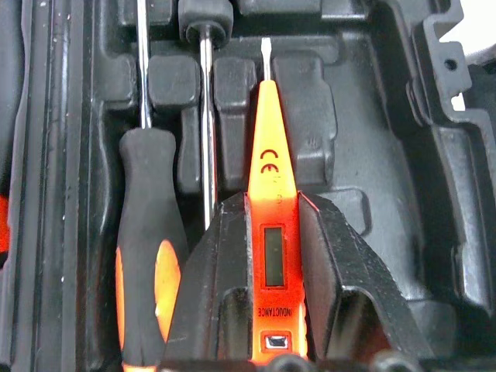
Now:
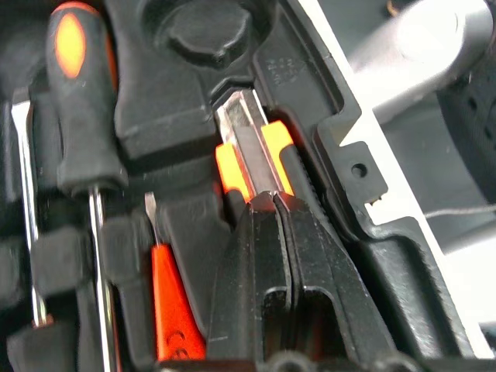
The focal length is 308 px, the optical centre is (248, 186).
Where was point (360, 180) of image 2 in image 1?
[450, 72]
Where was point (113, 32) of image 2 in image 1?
out of view
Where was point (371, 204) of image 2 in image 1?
[449, 98]
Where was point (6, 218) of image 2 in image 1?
[120, 36]
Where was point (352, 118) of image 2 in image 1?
[454, 21]
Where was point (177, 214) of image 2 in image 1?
[284, 66]
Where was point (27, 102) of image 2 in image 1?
out of view
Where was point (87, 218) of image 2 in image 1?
[194, 55]
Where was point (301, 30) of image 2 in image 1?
out of view
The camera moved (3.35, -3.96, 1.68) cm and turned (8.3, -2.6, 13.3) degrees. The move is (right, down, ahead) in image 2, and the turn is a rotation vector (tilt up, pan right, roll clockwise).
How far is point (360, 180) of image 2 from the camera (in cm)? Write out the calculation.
Same point in image 1: (450, 72)
Lens distortion: small
With the camera's turn undone = (450, 72) rotated by (-8.3, 2.6, -13.3) degrees = (433, 75)
Parallax in y = 75 - 180 = -105 px
Pixels from centre = 75 - 186 = -111 px
Depth = (focal length × move down - pixels from centre × move ahead) / parallax = (308 × (-3.96) - (-111) × 1.68) / (-105) = (-1219.68 - (-186.48)) / (-105) = -1033.2 / (-105) = 9.8 cm
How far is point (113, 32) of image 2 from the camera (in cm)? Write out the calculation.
Same point in image 1: out of view, so can't triangulate
Estimated depth ≈ 13.2 cm
